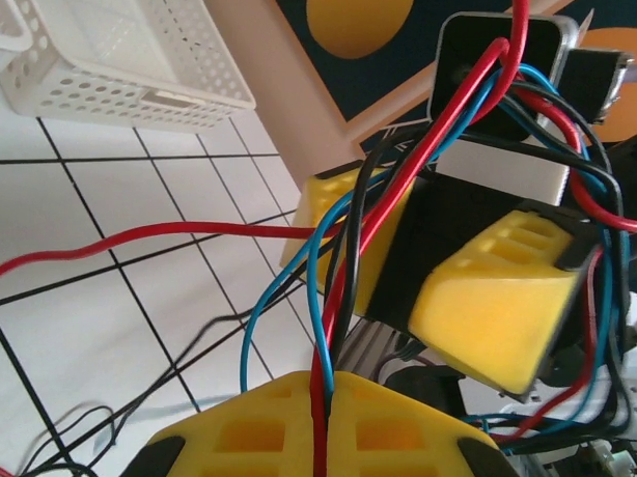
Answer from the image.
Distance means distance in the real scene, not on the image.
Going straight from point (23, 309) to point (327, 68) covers 590 millimeters.
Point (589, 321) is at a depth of 144 millimeters.
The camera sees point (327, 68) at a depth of 700 millimeters.
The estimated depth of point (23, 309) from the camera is 260 millimeters.
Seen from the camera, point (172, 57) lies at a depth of 535 millimeters.
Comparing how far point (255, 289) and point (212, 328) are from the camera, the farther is point (255, 289).
